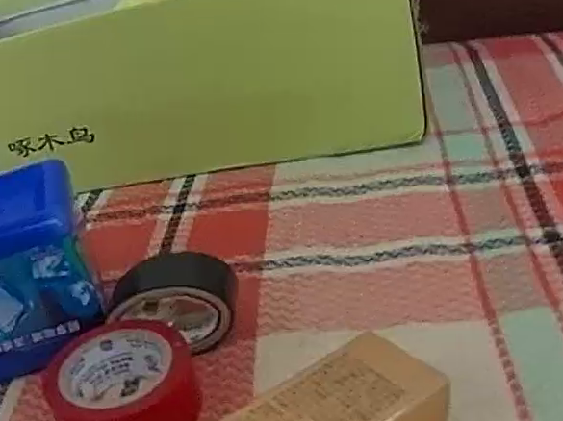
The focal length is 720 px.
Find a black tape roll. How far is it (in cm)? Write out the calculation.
Position in the image: (178, 289)
Endpoints: (123, 274), (235, 316)
Apparent span = sqrt((235 - 123)^2 + (316 - 274)^2) = 120 px
Actual span: about 4.1 cm
Depth = focal length * actual span / apparent span = 720 * 4.1 / 120 = 24.6 cm
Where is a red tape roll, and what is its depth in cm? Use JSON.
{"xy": [120, 390], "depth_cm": 20.3}
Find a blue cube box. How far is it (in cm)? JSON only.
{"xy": [10, 270], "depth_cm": 22.0}
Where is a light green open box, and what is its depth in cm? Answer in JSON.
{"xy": [149, 68], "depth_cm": 30.7}
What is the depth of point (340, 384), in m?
0.181
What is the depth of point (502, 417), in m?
0.191
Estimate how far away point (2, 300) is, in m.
0.226
